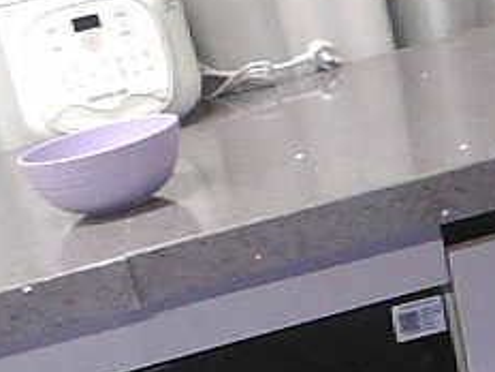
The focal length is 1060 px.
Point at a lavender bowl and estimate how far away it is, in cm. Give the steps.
Pixel: (107, 169)
Edge pixels: (37, 188), (179, 150)
Span in pixels = sqrt((179 - 37)^2 + (188 - 150)^2) = 147 px
Real span ≈ 11.6 cm
Distance from the camera = focal length * real span / span in pixels = 1060 * 11.6 / 147 = 83.6 cm
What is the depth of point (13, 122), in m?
1.318
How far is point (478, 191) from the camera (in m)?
0.768
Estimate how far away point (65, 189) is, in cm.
83.4
